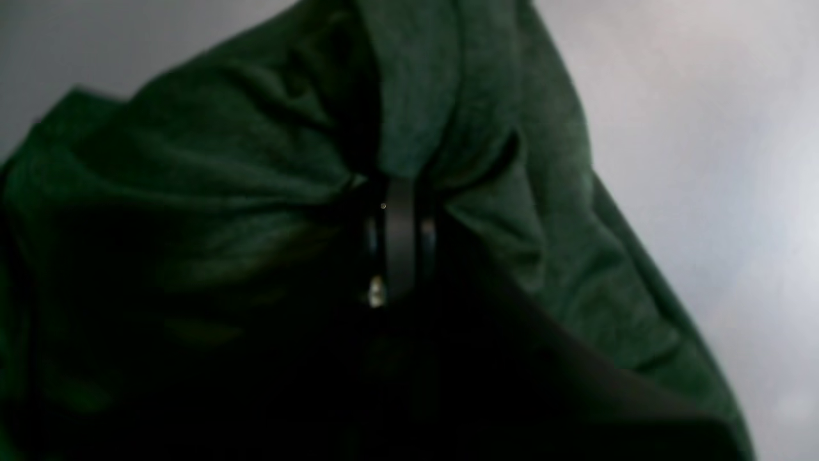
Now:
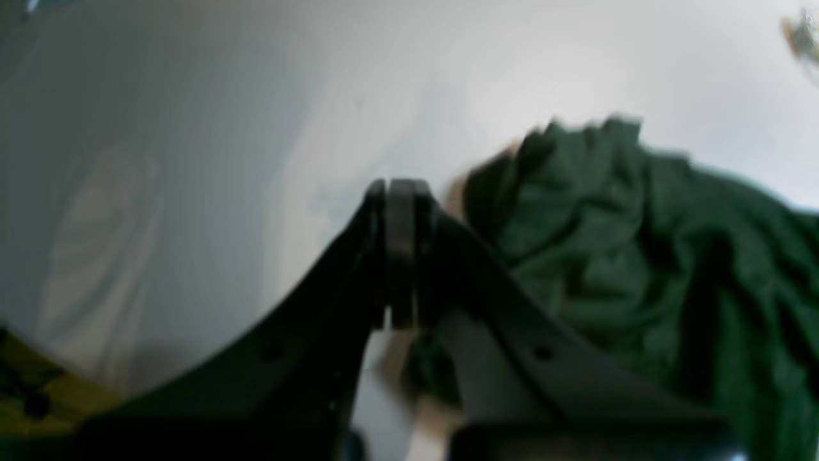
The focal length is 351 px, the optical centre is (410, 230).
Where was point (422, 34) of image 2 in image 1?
out of view
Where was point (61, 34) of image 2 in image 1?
out of view
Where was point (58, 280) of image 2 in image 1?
out of view
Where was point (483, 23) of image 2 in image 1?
out of view
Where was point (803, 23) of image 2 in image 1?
out of view
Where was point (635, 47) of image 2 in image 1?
out of view
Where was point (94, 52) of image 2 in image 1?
out of view
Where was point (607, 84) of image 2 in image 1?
out of view
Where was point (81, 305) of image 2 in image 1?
out of view
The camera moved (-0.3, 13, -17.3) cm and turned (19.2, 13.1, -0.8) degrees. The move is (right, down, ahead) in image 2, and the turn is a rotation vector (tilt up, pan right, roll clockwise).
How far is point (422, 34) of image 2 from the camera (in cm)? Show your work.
In image 1: out of view, so can't triangulate
Estimated depth ≈ 31.6 cm
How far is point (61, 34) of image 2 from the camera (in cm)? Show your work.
In image 1: out of view, so can't triangulate
Estimated depth ≈ 33.7 cm
